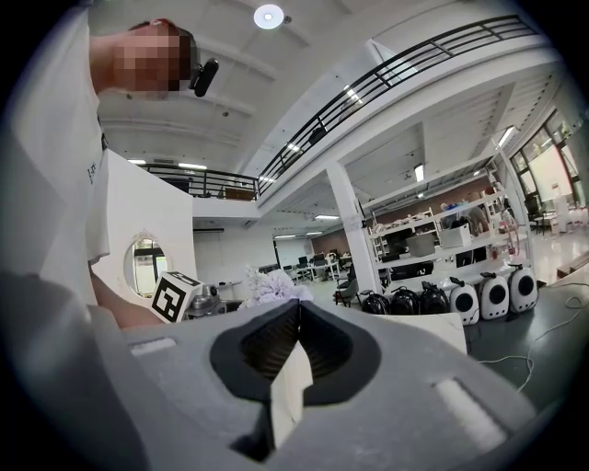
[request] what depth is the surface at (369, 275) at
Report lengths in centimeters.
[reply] 166.4 centimeters
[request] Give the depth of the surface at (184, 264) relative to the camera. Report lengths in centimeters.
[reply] 119.0 centimeters
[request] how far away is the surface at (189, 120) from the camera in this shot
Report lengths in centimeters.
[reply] 318.6 centimeters
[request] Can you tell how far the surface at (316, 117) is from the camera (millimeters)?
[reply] 2278 millimeters
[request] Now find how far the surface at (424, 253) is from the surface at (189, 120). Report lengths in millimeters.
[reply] 6750 millimeters
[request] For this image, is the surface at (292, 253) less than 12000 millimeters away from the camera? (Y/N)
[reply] Y
